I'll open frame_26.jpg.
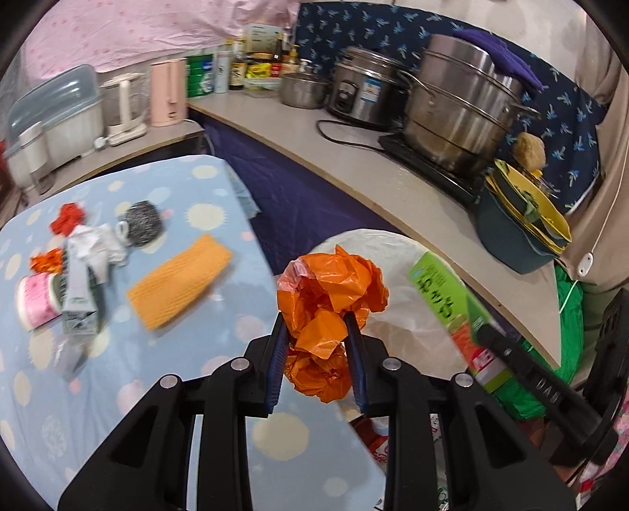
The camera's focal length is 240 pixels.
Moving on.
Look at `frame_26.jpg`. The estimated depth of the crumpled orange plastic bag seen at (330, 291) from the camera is 4.1 inches.
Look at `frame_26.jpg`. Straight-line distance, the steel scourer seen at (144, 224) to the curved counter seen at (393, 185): 17.5 inches.
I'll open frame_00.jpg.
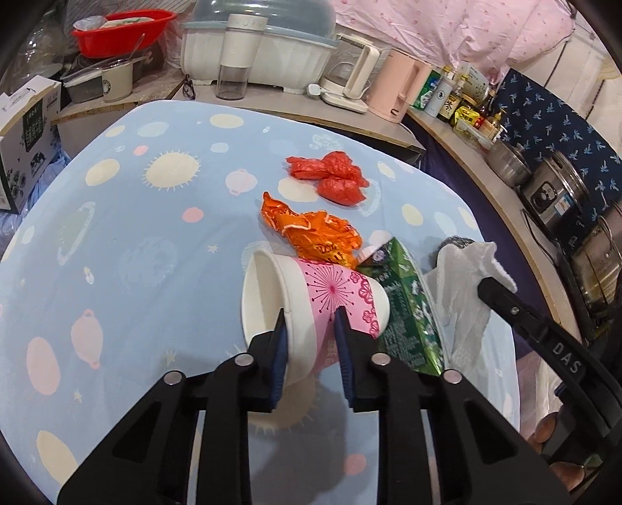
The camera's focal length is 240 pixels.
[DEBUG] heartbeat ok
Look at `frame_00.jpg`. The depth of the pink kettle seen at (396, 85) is 22.1 inches.
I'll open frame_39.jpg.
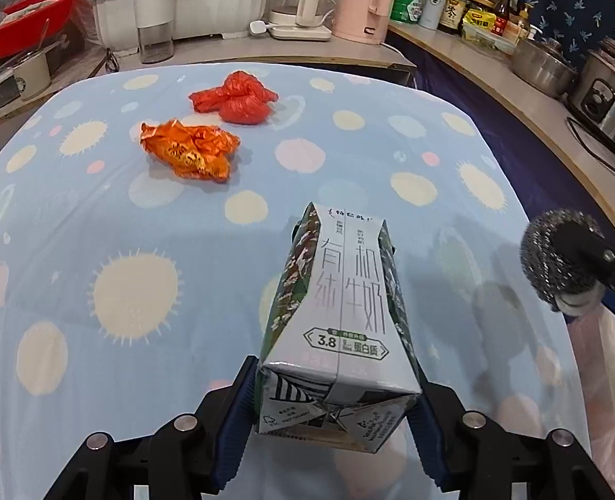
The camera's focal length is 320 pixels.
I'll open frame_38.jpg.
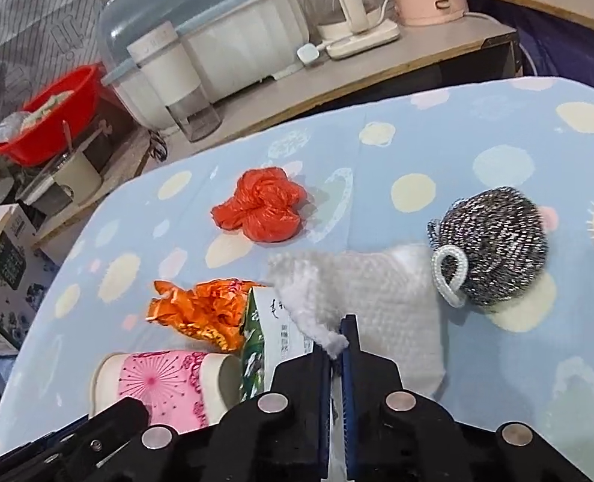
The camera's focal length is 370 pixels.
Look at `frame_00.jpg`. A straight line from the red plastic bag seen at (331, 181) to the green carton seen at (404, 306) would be 6.0 inches long.
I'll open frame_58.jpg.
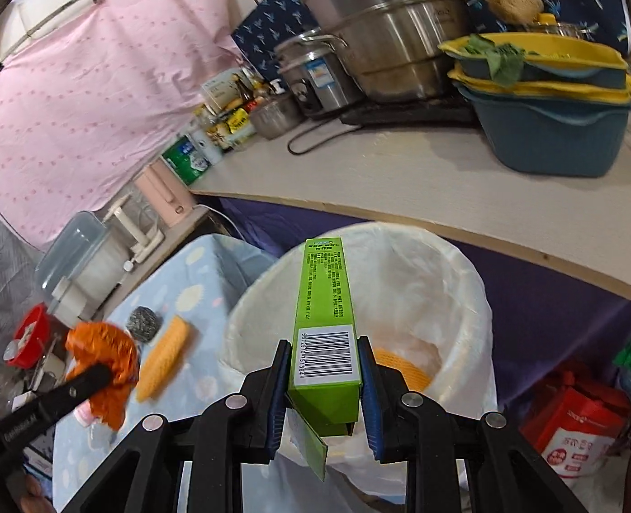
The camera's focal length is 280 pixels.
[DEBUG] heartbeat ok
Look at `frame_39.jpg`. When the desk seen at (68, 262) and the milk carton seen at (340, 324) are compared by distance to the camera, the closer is the milk carton.
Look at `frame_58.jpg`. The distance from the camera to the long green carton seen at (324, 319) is 4.8 inches.
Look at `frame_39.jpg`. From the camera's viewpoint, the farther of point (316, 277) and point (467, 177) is point (467, 177).
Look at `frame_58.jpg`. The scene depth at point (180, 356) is 13.8 inches.
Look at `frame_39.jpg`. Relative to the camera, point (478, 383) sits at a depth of 6.8 inches.
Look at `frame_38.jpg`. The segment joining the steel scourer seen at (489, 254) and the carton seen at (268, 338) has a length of 4.3 inches.
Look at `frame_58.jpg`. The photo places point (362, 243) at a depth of 12.9 inches.
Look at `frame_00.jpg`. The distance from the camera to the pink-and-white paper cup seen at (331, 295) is 4.9 inches.
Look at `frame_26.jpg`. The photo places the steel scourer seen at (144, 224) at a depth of 10.4 inches.
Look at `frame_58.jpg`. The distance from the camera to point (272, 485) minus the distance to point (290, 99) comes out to -22.7 inches.
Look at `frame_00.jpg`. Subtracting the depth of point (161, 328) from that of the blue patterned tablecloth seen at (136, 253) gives 0.8 inches.
